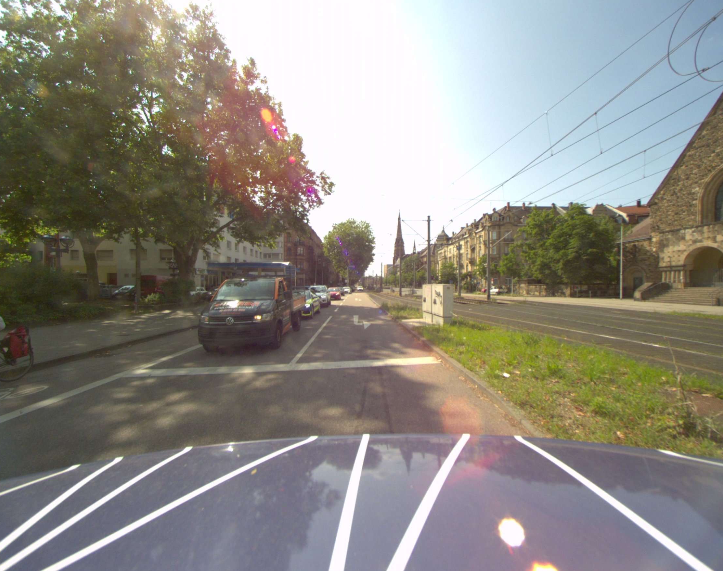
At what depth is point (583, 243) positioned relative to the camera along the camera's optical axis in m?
36.1

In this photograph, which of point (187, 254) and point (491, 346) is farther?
point (187, 254)

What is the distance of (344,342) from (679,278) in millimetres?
35576

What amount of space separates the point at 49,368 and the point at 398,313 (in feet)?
42.5

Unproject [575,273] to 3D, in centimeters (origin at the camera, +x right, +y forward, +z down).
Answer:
(2651, 3610, -150)

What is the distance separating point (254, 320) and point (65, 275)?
1126 cm

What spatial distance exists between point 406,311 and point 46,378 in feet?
45.6

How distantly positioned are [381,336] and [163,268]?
1666 inches

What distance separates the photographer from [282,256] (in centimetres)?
7325

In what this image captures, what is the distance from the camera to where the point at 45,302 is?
37.4 feet

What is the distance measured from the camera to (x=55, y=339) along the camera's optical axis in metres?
9.44

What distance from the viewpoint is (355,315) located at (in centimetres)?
1644

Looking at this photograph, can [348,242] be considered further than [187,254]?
Yes

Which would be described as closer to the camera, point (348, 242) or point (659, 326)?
point (659, 326)

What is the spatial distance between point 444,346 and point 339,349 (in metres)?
2.75

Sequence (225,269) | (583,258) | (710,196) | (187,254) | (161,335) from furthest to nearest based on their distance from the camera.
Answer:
(225,269)
(583,258)
(710,196)
(187,254)
(161,335)

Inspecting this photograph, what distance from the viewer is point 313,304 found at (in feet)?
49.8

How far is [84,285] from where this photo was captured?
12938 mm

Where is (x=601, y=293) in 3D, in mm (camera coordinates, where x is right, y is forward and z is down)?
(30502, 37000, 993)

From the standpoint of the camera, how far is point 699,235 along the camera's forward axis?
25.4m

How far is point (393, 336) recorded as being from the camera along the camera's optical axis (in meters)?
9.60

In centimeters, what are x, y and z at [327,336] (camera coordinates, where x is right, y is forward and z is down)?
(-117, 1011, 172)

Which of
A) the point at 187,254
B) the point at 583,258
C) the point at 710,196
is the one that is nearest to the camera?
the point at 187,254
